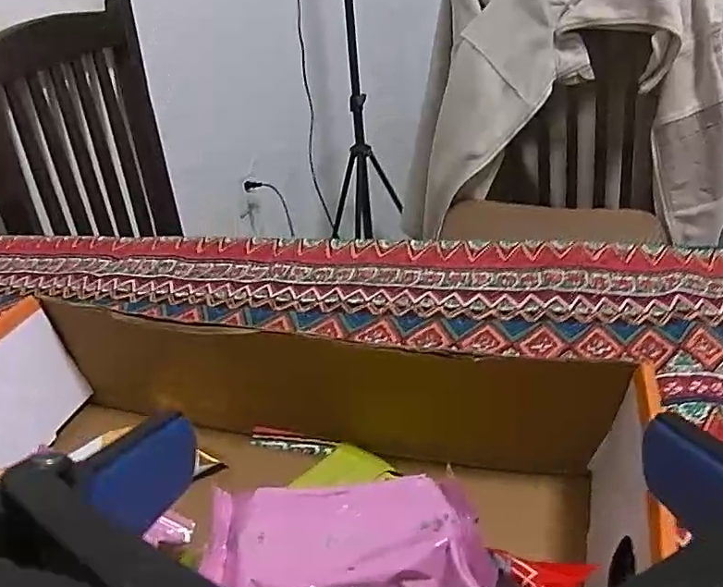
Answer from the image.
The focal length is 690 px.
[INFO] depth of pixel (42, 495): 8.0 cm
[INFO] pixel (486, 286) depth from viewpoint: 49.6 cm
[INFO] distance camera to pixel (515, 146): 116.3 cm
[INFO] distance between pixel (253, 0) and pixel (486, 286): 122.4 cm
